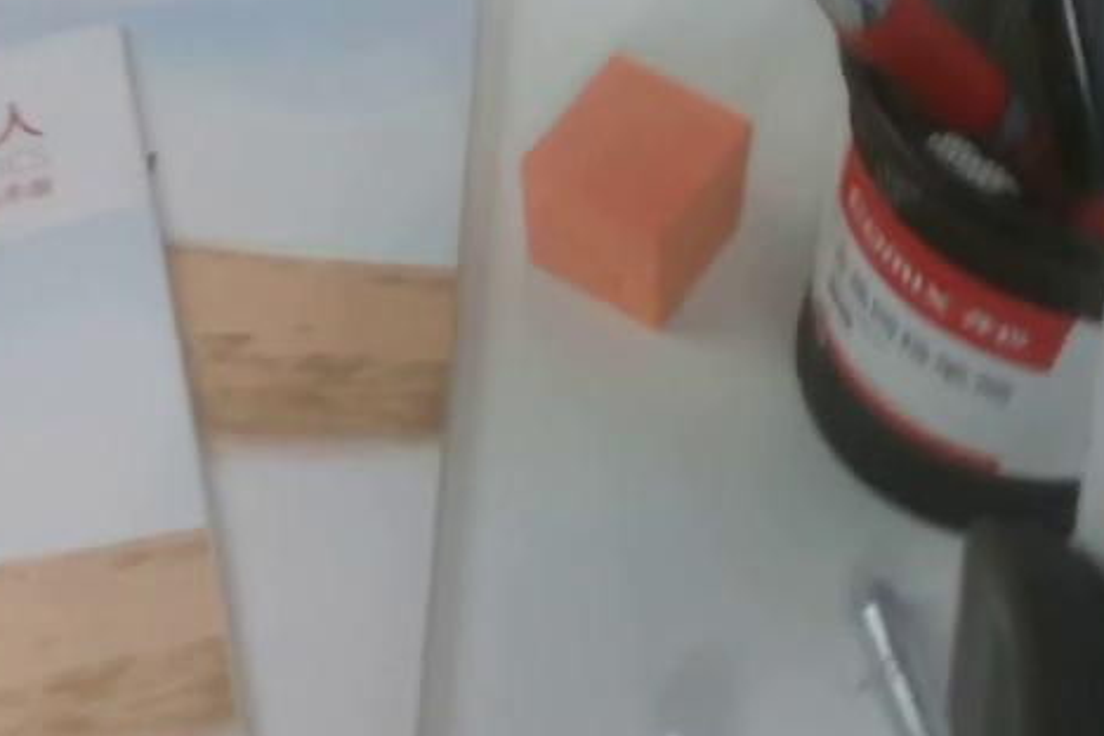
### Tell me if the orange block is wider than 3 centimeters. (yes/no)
yes

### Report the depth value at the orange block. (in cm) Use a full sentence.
Seen from the camera, the orange block lies at a depth of 29.9 centimeters.

